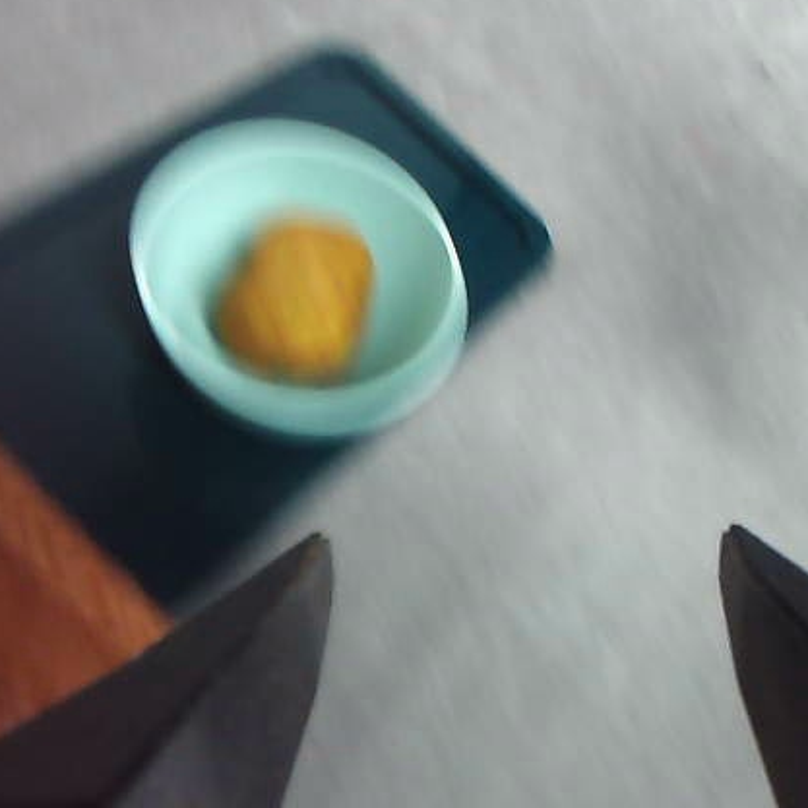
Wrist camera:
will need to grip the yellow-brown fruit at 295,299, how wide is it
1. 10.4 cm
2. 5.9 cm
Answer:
2. 5.9 cm
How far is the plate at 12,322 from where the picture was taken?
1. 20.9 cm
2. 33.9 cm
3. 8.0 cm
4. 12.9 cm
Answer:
2. 33.9 cm
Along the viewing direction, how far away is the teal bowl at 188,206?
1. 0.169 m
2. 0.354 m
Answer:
2. 0.354 m
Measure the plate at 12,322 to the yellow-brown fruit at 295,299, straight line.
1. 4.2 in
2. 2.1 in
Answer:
1. 4.2 in
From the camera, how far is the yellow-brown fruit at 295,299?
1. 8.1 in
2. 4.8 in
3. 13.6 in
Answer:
3. 13.6 in
